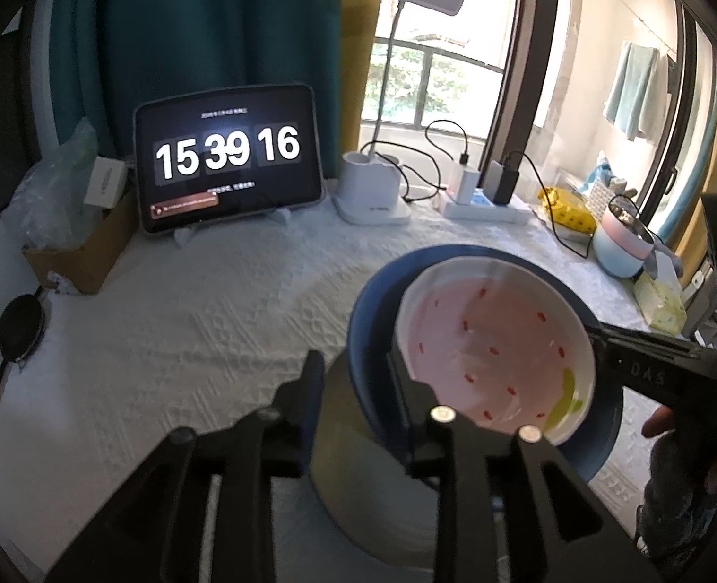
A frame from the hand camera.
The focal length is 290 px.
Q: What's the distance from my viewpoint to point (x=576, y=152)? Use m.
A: 1.777 m
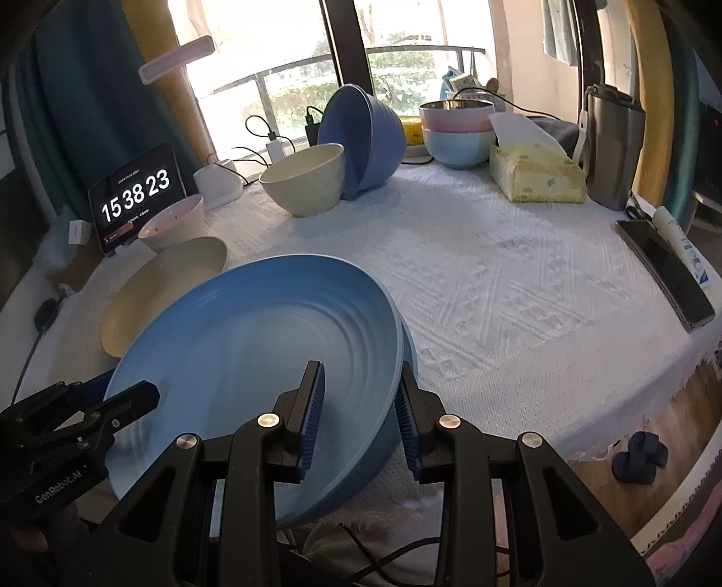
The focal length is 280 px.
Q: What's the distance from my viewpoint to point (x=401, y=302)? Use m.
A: 0.213 m
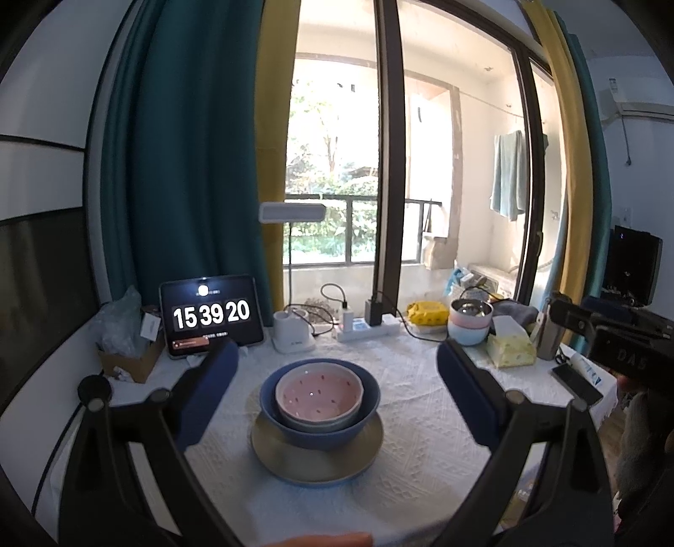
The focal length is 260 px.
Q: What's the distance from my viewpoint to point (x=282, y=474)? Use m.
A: 0.248 m
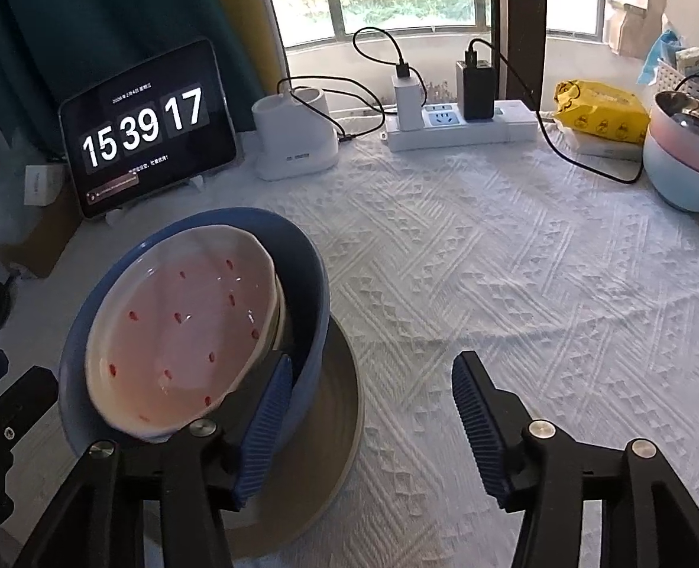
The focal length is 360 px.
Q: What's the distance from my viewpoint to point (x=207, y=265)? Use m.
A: 0.207 m
